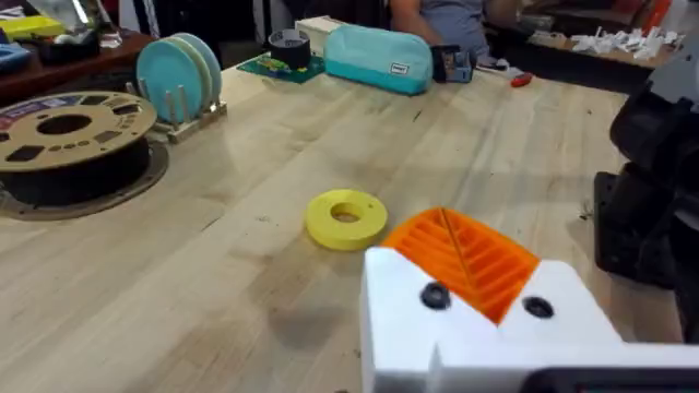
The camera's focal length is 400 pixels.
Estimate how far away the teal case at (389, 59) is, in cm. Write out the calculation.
Physical span: about 22.2 cm
Endpoints: (326, 45), (431, 69)
Apparent span = sqrt((431 - 326)^2 + (69 - 45)^2) = 108 px
Depth = focal length * physical span / apparent span = 400 * 22.2 / 108 = 82.2 cm
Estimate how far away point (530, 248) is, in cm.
42.4
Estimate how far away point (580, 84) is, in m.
0.936
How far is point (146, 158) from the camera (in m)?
0.512
